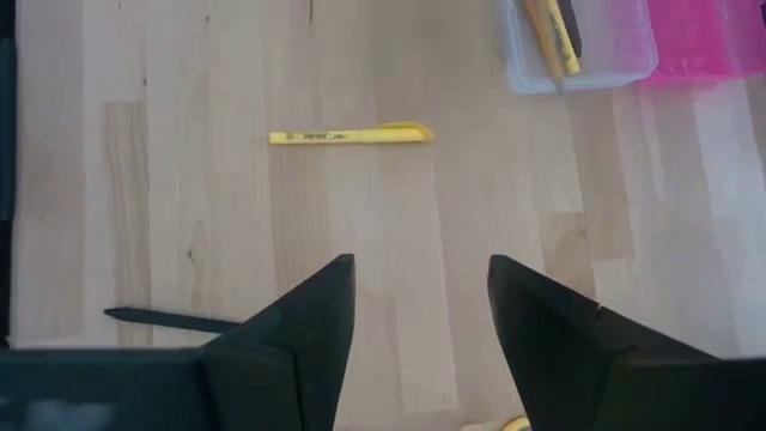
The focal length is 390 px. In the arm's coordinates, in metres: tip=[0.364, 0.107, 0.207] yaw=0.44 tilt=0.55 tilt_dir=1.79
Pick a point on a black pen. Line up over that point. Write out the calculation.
Black pen: at (169, 316)
Spot straight below the gripper: (359, 281)
Offset right in the image ≈ -0.144 m
Offset up in the image ≈ -0.027 m
Image right, in the arm's axes = (cos(yaw), sin(yaw)) = (cos(0.44), sin(0.44)) = (0.905, 0.426)
Image up, in the arm's axes = (-sin(yaw), cos(yaw)) = (-0.426, 0.905)
Move = offset right × image right + offset up × image up = -0.144 × (0.905, 0.426) + (-0.027) × (-0.426, 0.905) = (-0.119, -0.086) m
Goal = tip + move = (0.364, 0.107) + (-0.119, -0.086) = (0.245, 0.021) m
Length of the move = √((-0.119)² + (-0.086)²) = 0.147 m
Lined up before the move (within 0.02 m)? 0.147 ≥ 0.02, so no
